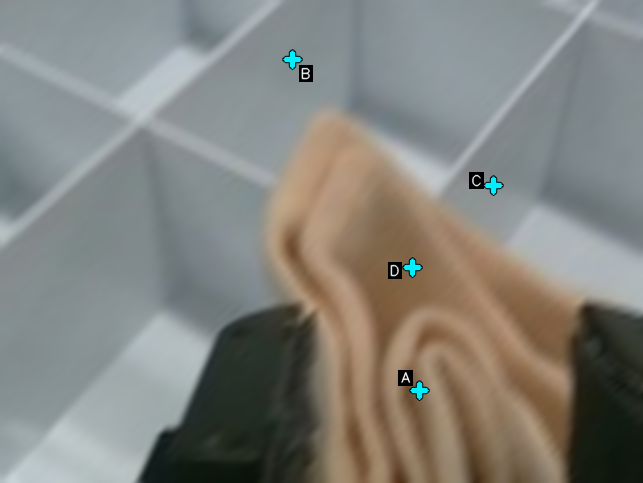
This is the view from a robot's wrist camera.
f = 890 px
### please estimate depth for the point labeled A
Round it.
10 cm

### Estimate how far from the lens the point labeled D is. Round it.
13 cm

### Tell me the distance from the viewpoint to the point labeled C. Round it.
20 cm

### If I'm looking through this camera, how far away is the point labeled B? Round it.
23 cm

